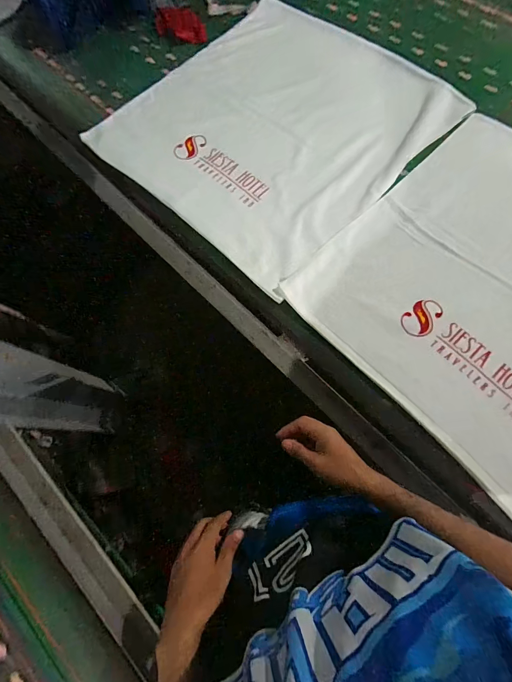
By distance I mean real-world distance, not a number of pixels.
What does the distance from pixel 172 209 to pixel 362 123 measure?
536 millimetres

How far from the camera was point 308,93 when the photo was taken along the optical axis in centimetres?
90.2

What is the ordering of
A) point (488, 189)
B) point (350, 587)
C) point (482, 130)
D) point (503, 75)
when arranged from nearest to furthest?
1. point (350, 587)
2. point (488, 189)
3. point (482, 130)
4. point (503, 75)

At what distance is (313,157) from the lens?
2.644ft

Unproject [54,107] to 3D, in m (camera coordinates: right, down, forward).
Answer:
(-0.578, -0.671, 0.934)

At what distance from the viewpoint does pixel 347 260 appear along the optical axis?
0.705 metres

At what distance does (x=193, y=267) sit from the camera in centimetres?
73.7

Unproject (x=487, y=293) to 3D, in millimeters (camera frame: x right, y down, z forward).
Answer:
(478, -99, 665)

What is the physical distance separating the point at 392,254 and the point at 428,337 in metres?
0.199

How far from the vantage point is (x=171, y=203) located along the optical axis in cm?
79.3

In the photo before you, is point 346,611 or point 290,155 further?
point 290,155

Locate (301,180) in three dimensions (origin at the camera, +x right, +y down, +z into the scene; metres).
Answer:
(0.109, -0.386, 0.779)

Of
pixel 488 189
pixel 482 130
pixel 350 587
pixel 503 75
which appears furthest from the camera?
pixel 503 75

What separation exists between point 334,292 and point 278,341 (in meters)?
0.159

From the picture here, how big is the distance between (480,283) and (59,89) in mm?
1257

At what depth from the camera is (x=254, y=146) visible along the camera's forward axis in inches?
33.19

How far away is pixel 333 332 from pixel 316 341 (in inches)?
1.47

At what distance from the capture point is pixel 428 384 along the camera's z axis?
0.600 m

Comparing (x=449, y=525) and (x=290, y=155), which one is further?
(x=290, y=155)

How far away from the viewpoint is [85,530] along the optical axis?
55.7cm

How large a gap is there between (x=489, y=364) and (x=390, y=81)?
2.623ft

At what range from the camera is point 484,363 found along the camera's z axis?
612mm

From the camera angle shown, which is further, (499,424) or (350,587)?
(499,424)
